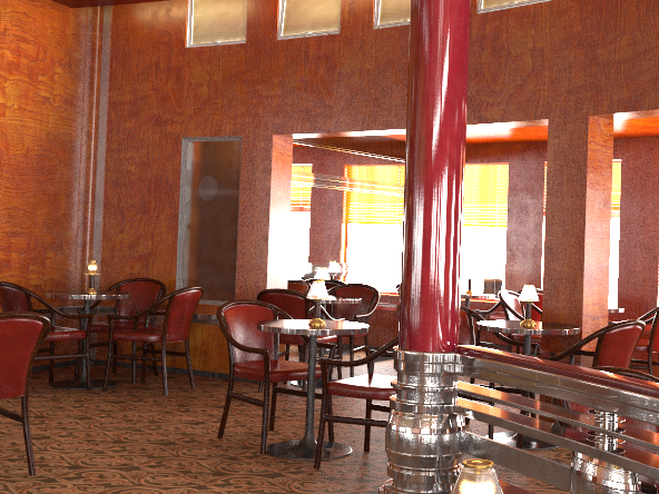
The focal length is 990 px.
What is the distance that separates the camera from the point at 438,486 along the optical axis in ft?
10.7

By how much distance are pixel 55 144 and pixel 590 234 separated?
4.83 metres

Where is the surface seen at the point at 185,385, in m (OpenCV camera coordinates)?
(-1.14, 1.10, 8.06)

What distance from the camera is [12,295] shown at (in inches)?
292

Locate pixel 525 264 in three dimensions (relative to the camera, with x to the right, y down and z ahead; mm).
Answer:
(1961, 174, 9741)

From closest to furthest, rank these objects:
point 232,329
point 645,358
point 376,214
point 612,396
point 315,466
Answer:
point 612,396 < point 315,466 < point 232,329 < point 645,358 < point 376,214

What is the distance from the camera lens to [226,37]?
857 centimetres

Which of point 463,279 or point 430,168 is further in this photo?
point 463,279

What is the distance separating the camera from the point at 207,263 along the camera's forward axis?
864 cm

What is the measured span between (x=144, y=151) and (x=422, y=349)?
6.16 meters

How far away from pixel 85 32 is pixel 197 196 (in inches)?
72.9

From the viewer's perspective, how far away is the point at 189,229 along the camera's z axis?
8760 mm

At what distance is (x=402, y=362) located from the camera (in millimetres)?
3281

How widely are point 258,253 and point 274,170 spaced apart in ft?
2.28

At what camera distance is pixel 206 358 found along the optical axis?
858 cm

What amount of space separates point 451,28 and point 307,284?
5.81 m

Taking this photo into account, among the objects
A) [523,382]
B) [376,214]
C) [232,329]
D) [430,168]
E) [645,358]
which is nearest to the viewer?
[523,382]

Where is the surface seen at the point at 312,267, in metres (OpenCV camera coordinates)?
(-0.15, 0.18, 8.93)

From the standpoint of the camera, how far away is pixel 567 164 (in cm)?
625

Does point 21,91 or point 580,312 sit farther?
point 21,91

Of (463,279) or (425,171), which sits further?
(463,279)

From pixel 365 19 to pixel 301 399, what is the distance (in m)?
2.95

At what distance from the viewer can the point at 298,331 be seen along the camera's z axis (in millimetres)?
5393
